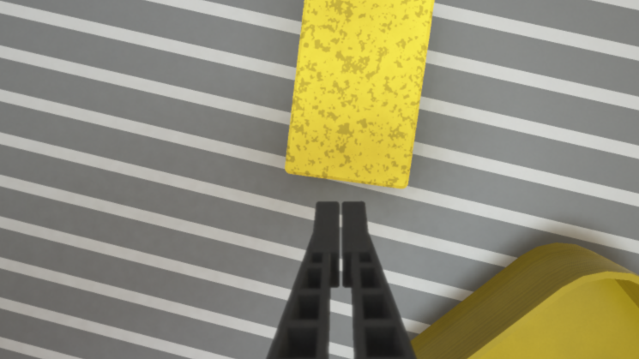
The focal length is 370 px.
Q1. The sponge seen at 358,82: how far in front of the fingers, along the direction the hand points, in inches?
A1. 4.4 inches

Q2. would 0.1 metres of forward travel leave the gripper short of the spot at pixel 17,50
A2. yes

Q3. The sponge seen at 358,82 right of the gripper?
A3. yes

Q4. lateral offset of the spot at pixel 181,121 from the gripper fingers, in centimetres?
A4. left: 10.7 centimetres

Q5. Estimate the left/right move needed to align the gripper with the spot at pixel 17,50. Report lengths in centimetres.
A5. left: 22.0 centimetres

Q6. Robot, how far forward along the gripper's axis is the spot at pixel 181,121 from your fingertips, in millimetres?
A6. 138 millimetres

